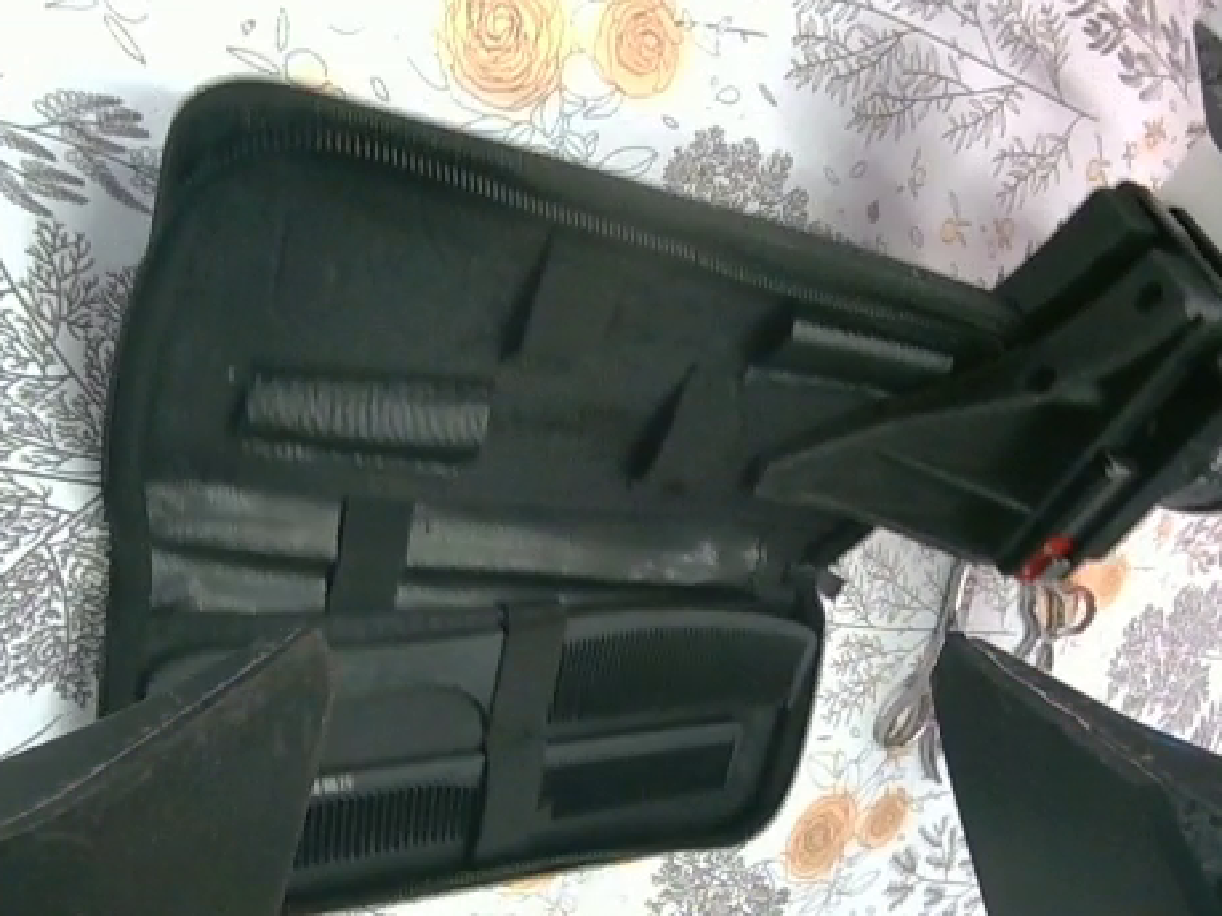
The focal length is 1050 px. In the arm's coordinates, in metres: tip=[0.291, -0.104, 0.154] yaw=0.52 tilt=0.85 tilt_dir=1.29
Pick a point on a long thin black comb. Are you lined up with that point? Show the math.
Long thin black comb: pixel (650, 675)
Spot straight below the gripper: (306, 476)
Gap right in the image ≈ 0.099 m
Gap up in the image ≈ -0.080 m
Image right, in the arm's axes = (cos(yaw), sin(yaw)) = (cos(0.52), sin(0.52)) = (0.868, 0.497)
Image up, in the arm's axes = (-sin(yaw), cos(yaw)) = (-0.497, 0.868)
Move = gap right × image right + gap up × image up = 0.099 × (0.868, 0.497) + (-0.080) × (-0.497, 0.868) = (0.126, -0.020) m
New position = tip + move = (0.291, -0.104) + (0.126, -0.020) = (0.417, -0.124) m
Distance to move = √(0.126² + (-0.020)²) = 0.128 m
Lined up (within 0.02 m)? 0.128 ≥ 0.02, so no
